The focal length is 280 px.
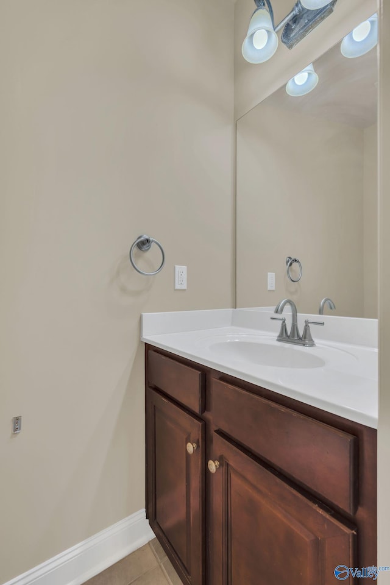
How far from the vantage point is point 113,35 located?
117 cm

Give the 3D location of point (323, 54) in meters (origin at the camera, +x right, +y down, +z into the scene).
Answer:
(0.52, -0.96, 1.11)

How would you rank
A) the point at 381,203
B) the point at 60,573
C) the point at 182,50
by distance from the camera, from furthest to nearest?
the point at 182,50 → the point at 60,573 → the point at 381,203

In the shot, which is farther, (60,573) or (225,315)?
(225,315)

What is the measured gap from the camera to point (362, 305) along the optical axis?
1039 millimetres

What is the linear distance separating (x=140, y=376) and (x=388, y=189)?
113 cm

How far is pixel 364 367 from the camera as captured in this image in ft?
2.56

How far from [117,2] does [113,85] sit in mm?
348

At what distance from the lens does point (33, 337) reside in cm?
101

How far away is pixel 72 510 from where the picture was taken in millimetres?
1076

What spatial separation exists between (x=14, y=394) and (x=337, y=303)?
4.15 ft

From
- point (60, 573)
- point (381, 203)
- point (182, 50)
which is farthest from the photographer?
point (182, 50)

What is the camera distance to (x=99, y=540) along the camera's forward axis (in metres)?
1.12

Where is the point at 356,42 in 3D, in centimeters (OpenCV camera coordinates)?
(60, -92, 102)

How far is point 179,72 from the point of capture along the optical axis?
4.47 ft

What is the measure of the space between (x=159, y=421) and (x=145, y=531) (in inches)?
21.5

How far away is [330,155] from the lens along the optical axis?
3.76 ft

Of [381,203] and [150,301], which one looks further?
[150,301]

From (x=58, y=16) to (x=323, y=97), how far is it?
1088 millimetres

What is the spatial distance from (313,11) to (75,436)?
1.92m

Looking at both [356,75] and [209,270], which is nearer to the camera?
[356,75]

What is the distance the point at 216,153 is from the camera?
151 cm

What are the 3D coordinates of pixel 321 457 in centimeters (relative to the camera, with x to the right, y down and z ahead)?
(24, 31, 52)
